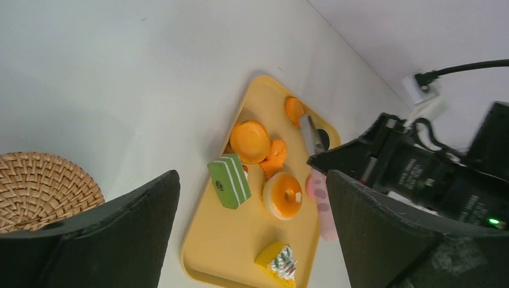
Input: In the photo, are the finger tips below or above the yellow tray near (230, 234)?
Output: Above.
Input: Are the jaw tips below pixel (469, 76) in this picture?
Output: Yes.
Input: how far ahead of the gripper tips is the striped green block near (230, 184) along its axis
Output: 3.4 inches.
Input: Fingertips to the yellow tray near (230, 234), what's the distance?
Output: 9.1 inches.
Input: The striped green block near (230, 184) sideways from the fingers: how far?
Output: Left: 1.1 inches.
